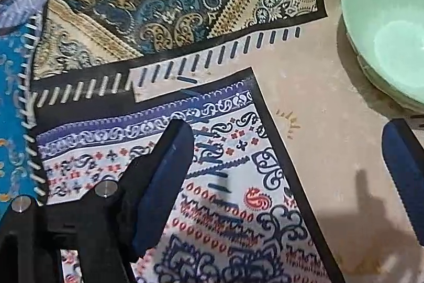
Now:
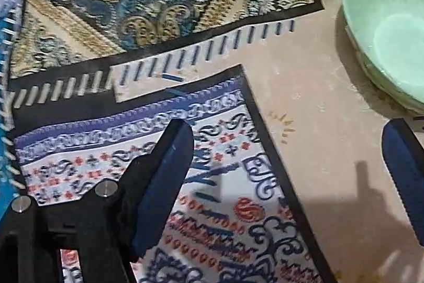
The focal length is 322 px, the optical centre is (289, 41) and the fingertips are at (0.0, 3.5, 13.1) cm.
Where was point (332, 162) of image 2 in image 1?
[334, 157]
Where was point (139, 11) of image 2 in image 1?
[156, 18]
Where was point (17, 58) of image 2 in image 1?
[40, 61]
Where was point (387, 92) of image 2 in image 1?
[385, 92]
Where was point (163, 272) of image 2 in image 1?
[177, 257]
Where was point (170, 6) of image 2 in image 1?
[185, 13]
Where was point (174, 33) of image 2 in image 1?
[188, 39]
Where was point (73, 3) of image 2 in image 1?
[94, 10]
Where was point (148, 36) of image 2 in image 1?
[164, 41]
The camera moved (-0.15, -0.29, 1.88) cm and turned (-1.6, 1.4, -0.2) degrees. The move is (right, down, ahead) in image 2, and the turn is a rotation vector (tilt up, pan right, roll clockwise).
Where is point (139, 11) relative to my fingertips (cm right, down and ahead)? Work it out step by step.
Same point in image 1: (156, 18)
Lens distortion: too large to triangulate
Estimated depth ≈ 20.6 cm
Right of the camera ≈ -10.4 cm
Down from the camera ≈ -2.1 cm
From the fingertips = (right, down, depth) − fingertips = (-10.4, -2.1, 20.6) − (0.0, 3.5, 13.1) = (-10.4, -5.6, 7.5) cm
Between the fingers? no
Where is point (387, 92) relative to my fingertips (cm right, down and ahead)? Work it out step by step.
Same point in image 1: (385, 92)
Lens distortion: small
With the camera's turn undone = (385, 92) rotated by (1.6, -1.4, 0.2) degrees = (376, 83)
Disparity in x = 376 − 387 = -11 px
Pixels from centre = 376 − 289 = 87 px
Depth = (focal length × move right − pixels from centre × move ahead) ÷ disparity = (322 × (-0.15) − 87 × 1.88) ÷ (-11) = (-48.3 − 163.56) ÷ (-11) = -211.86 ÷ (-11) = 19.3 cm
Right of the camera ≈ 6.1 cm
Down from the camera ≈ 3.2 cm
From the fingertips = (right, down, depth) − fingertips = (6.1, 3.2, 19.3) − (0.0, 3.5, 13.1) = (6.1, -0.3, 6.2) cm
Between the fingers? no
